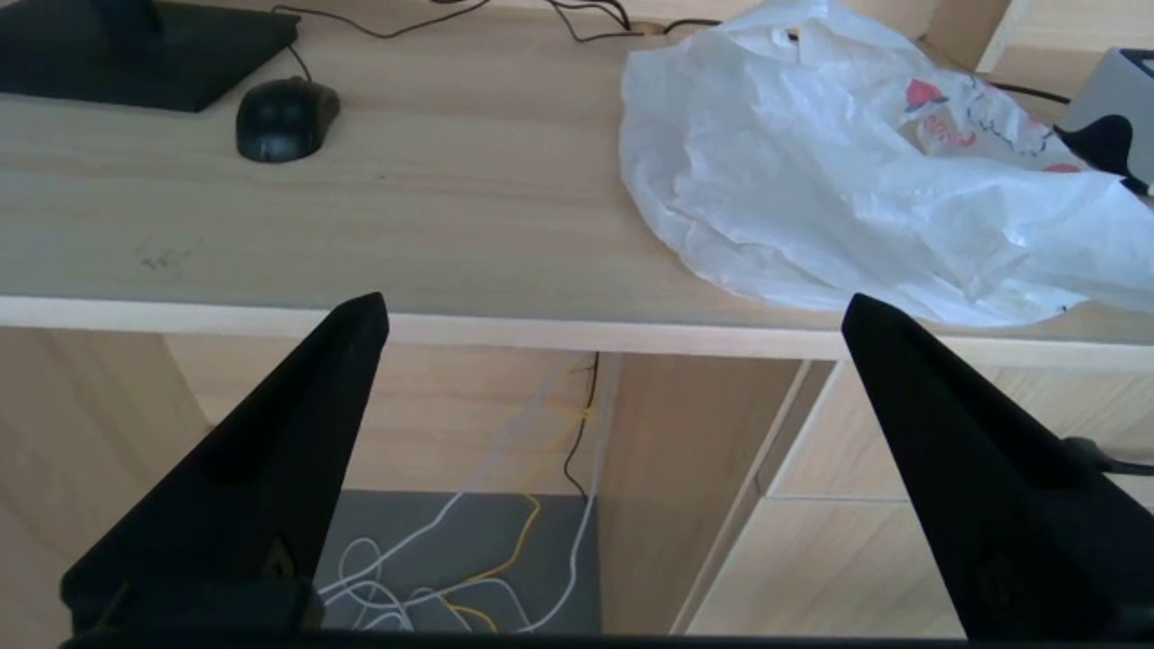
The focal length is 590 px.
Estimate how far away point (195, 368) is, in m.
0.941
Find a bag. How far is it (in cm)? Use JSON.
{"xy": [839, 172], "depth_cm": 23.0}
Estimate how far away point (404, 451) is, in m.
1.100
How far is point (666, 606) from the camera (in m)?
0.610
